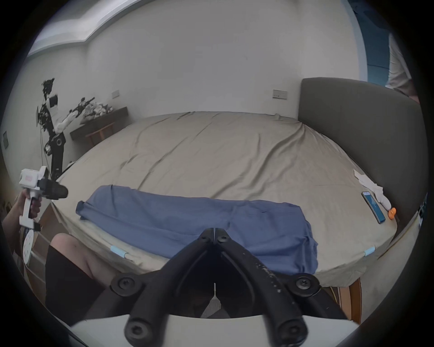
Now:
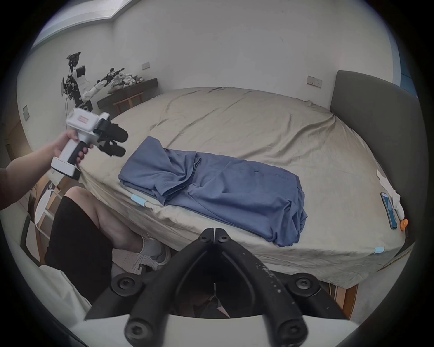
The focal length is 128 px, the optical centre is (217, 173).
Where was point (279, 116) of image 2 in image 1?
[247, 139]
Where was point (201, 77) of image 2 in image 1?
[169, 104]
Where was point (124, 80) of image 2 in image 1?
[95, 110]
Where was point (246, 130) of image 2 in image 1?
[215, 161]
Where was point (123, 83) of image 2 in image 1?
[94, 113]
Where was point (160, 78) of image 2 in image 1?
[130, 106]
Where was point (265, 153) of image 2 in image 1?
[237, 185]
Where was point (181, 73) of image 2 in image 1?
[149, 101]
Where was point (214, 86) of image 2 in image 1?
[182, 111]
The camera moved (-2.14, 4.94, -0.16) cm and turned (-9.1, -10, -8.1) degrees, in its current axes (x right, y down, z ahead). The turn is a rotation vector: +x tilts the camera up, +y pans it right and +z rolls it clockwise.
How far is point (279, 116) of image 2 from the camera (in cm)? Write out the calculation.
Match in image 1: (247, 139)
Lens distortion: too large to triangulate
Depth: about 59.1 cm
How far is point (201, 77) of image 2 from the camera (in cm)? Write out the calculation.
Match in image 1: (169, 104)
Lens distortion: too large to triangulate
Depth: about 125.2 cm
